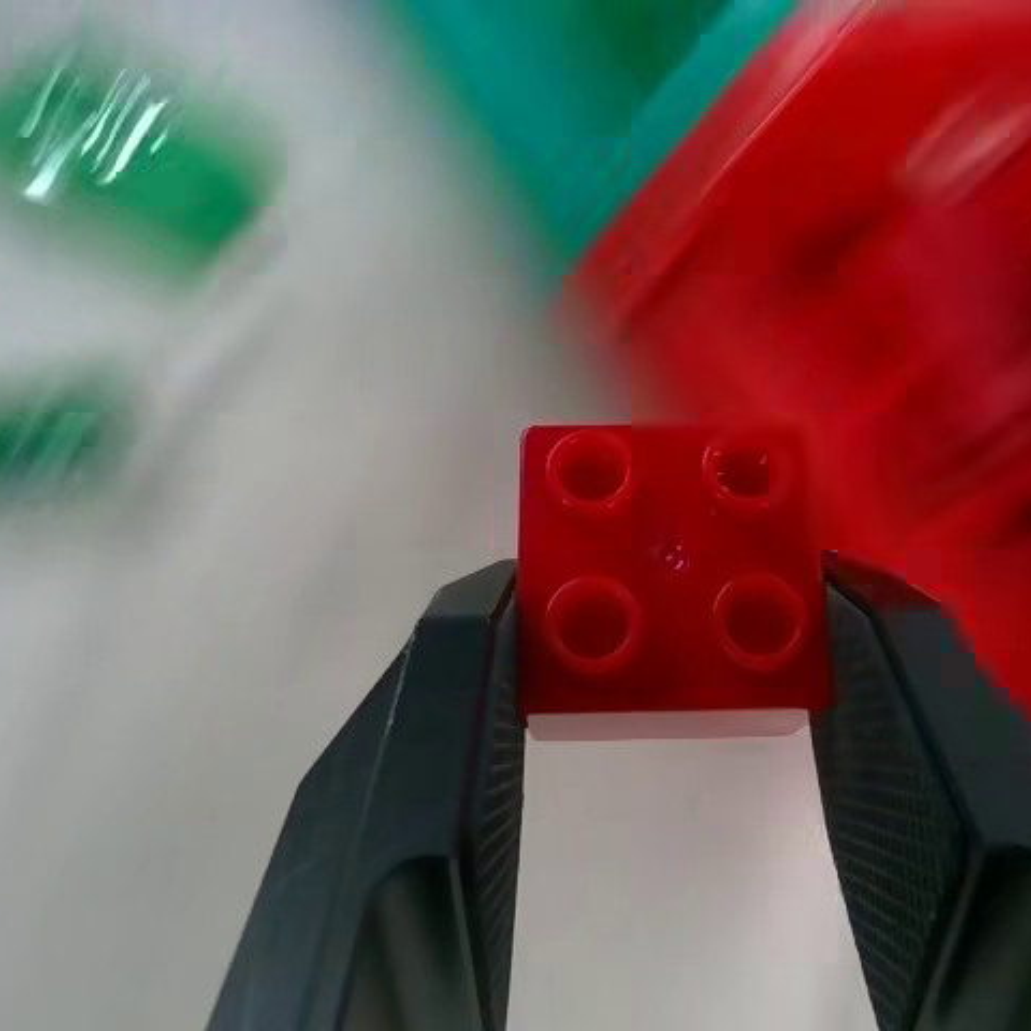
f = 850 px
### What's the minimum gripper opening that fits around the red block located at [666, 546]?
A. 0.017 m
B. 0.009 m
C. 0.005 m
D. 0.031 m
D

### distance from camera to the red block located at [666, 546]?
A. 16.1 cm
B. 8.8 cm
B

